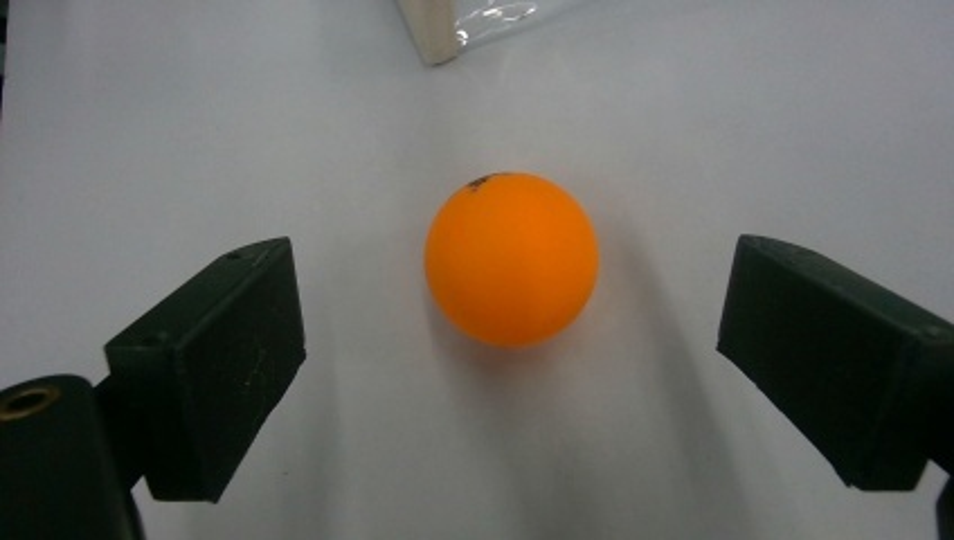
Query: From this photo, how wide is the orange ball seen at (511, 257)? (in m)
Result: 0.039 m
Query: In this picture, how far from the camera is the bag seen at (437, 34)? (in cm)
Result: 15.0 cm
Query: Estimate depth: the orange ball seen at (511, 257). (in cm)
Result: 10.0 cm
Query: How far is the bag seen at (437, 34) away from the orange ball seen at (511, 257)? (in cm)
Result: 8.8 cm
